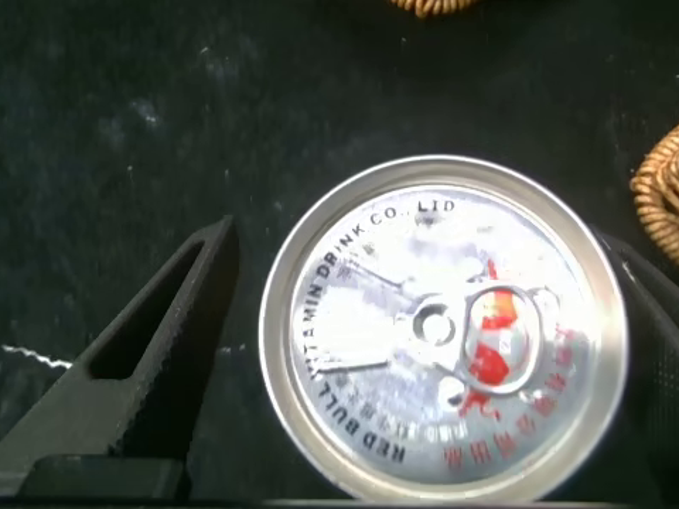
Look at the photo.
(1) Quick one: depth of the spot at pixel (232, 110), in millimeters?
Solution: 191 millimeters.
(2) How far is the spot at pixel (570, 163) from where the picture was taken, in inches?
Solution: 6.4 inches.
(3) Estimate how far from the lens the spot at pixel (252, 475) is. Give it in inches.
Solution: 6.2 inches.
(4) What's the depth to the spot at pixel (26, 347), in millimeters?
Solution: 181 millimeters.
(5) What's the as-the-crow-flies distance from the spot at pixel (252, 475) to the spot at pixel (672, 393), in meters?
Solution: 0.129 meters.
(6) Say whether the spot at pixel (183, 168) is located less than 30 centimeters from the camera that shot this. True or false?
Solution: True.
